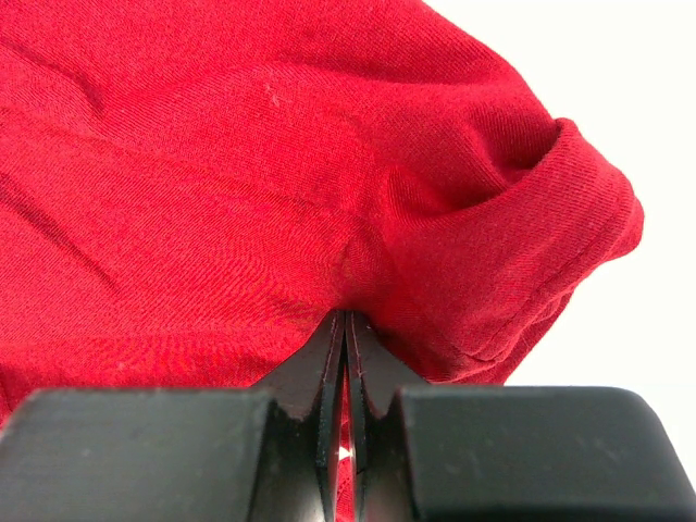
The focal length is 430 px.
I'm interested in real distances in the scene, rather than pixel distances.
Q1. How long would a straight line from point <139, 282> to point <99, 312> be?
A1. ~19 mm

Q2. What's the depth of point <139, 282> in this frame?
A2. ~128 mm

Q3. Estimate the camera's range to point <302, 163>.
A3. ~115 mm

